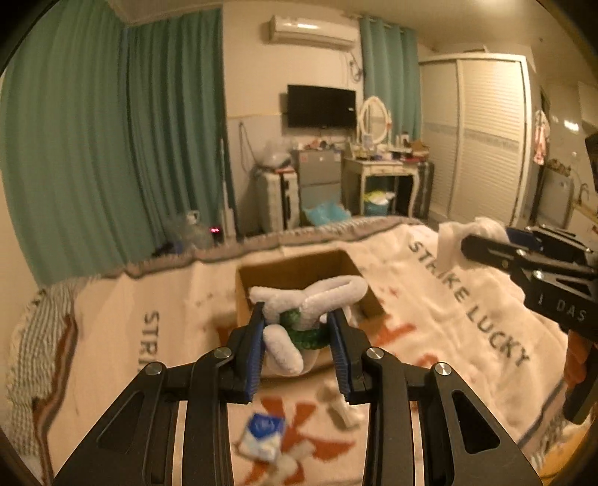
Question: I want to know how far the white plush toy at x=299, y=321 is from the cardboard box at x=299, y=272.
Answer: 0.36 m

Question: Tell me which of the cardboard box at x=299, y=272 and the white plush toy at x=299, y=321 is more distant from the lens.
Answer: the cardboard box

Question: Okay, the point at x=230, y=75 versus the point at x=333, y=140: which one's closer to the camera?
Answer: the point at x=230, y=75

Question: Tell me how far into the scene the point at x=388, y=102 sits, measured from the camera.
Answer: 1.99 m

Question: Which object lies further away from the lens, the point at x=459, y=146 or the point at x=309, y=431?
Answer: the point at x=459, y=146

